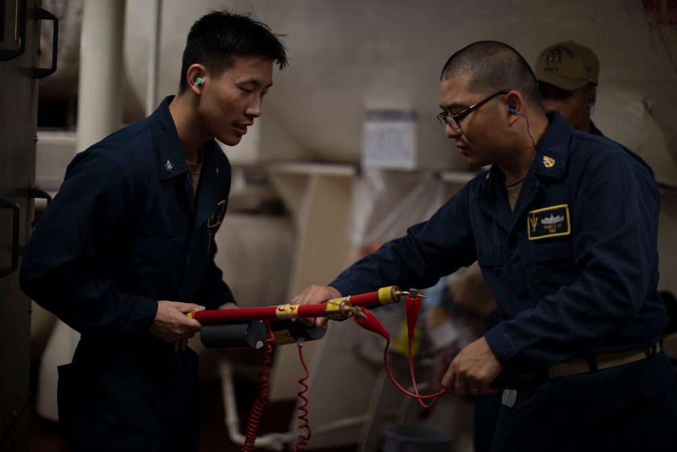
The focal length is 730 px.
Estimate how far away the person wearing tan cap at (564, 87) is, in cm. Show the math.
Edges: (573, 41), (573, 127)
Real size ≈ 28.9 cm
Size in pixels = 127 - 41 = 86 px
Depth = focal length * real size / size in pixels = 730 * 28.9 / 86 = 245.3 cm
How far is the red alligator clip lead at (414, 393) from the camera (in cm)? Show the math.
Edges: (355, 316), (434, 404)
Real size ≈ 26.0 cm
Size in pixels = sqrt((434 - 355)^2 + (404 - 316)^2) = 118 px
Depth = focal length * real size / size in pixels = 730 * 26.0 / 118 = 160.8 cm
